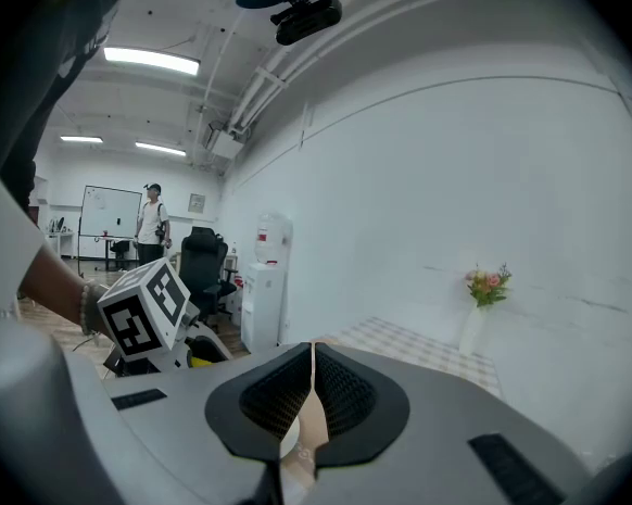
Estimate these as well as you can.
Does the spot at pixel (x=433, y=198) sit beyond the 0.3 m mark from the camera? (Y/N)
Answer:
Y
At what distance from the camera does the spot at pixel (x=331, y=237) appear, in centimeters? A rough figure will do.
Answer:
115
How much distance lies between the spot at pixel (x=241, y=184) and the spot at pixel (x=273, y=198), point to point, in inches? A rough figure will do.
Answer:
67
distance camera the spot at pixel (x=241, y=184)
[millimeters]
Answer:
3102
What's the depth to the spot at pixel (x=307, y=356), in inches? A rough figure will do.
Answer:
4
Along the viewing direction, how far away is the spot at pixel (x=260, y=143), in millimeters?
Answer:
2613
